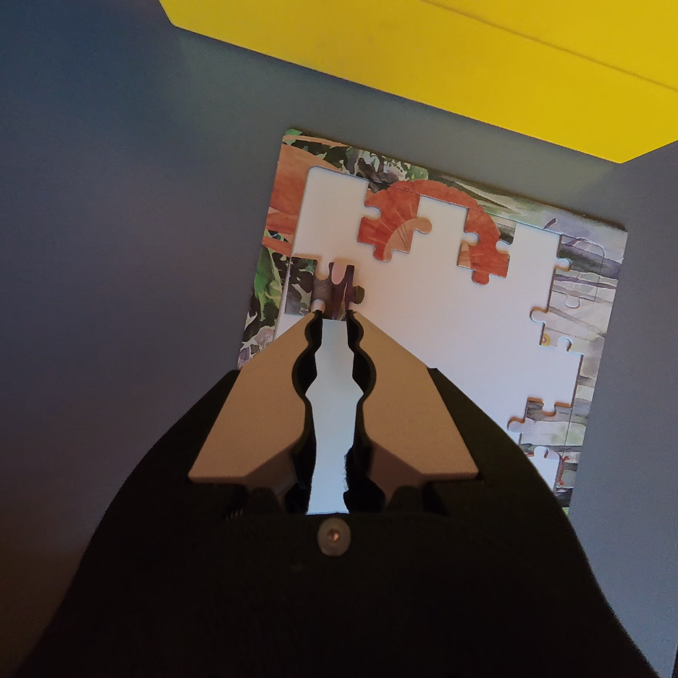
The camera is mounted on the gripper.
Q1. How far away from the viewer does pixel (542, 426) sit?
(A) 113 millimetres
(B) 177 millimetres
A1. B

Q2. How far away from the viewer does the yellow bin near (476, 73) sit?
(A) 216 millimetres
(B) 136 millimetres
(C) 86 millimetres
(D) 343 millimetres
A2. B

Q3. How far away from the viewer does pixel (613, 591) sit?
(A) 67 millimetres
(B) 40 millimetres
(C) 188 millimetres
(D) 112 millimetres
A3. C

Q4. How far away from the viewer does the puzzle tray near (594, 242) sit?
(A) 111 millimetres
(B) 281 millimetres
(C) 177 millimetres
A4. C

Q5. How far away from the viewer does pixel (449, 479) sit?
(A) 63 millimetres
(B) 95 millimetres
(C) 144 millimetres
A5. A

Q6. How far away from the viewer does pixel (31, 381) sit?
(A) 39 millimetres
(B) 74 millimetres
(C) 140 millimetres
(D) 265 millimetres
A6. C

